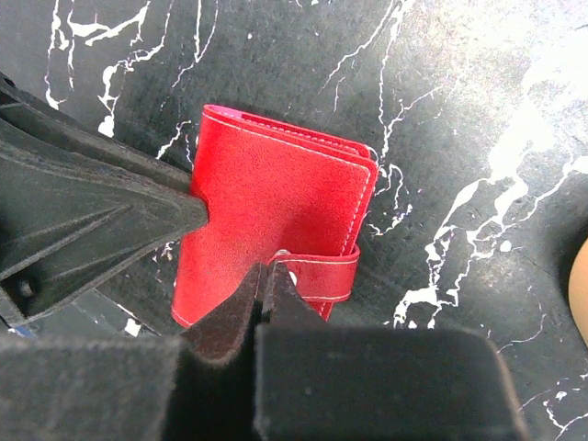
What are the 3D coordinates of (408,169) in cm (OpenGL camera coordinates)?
(4.7, 2.1, -16.3)

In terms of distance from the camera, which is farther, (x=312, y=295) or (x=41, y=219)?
(x=312, y=295)

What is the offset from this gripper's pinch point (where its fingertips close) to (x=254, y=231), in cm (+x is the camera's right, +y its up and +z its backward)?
(-0.7, 1.4, -2.1)

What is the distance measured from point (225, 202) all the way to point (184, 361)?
135mm

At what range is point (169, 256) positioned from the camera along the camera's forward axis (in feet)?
0.682

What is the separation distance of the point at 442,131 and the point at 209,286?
120mm

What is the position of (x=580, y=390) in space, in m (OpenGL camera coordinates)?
(0.123, -0.073, -0.170)

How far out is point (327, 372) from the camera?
1.23 inches

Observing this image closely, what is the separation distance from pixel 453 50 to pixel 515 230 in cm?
7.4

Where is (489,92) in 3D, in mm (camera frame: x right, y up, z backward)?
(72, 48, -148)

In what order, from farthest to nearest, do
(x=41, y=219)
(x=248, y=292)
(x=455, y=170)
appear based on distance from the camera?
1. (x=455, y=170)
2. (x=41, y=219)
3. (x=248, y=292)

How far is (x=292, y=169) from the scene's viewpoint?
15.8 cm

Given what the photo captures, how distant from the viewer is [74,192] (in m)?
0.136

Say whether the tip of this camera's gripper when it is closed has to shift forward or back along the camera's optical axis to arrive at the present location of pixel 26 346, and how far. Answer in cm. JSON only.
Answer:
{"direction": "back", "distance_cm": 11.7}

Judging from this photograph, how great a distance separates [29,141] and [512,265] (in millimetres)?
181

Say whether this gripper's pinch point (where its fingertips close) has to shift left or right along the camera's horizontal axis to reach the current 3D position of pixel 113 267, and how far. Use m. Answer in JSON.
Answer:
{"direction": "left", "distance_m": 0.060}

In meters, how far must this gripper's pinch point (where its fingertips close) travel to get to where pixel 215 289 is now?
0.045

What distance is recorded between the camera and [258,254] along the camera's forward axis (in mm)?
172

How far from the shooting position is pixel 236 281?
0.586 feet

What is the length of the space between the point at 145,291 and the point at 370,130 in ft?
0.483

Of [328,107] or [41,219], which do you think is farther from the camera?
[328,107]

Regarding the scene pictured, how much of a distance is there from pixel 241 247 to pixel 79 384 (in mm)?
143

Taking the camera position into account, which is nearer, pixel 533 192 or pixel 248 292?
pixel 248 292

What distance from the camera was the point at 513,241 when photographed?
16.0cm

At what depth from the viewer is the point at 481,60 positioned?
146mm

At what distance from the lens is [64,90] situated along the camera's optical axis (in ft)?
0.643

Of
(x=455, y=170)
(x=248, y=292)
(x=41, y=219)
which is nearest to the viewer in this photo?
(x=248, y=292)
